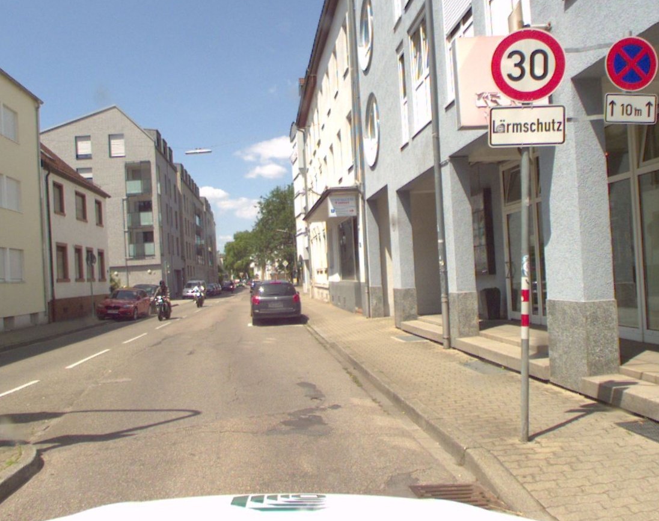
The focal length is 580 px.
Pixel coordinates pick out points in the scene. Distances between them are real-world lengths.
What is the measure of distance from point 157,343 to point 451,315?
7744 mm

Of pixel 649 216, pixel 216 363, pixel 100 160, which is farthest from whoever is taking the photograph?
pixel 100 160

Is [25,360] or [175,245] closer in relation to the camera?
[25,360]

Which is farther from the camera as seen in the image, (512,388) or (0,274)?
(0,274)

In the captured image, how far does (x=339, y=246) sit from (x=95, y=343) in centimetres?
1156

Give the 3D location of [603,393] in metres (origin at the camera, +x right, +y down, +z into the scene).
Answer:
(2.67, 1.30, 6.05)

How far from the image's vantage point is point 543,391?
6920 millimetres

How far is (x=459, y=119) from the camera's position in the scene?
6796mm

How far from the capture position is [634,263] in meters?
8.08

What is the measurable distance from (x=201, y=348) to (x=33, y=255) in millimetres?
13915

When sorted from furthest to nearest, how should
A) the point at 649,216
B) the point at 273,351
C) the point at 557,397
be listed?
1. the point at 273,351
2. the point at 649,216
3. the point at 557,397

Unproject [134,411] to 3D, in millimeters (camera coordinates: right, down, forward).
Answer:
(-2343, 1772, 6706)

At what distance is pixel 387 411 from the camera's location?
6.81m

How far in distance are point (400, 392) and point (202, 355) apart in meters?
5.88

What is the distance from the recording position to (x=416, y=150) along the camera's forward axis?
1237cm

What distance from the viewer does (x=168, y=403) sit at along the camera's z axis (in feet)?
23.6

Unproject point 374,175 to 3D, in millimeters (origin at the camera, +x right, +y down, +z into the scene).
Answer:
(1179, -2348, 16668)

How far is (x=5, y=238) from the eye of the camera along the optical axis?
20741mm

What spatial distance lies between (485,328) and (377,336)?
3.68 meters

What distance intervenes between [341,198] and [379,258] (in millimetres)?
2377

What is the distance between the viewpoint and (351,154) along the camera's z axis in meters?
20.8

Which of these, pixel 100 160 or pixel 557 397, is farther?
pixel 100 160

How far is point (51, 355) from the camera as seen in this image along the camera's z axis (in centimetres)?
1320
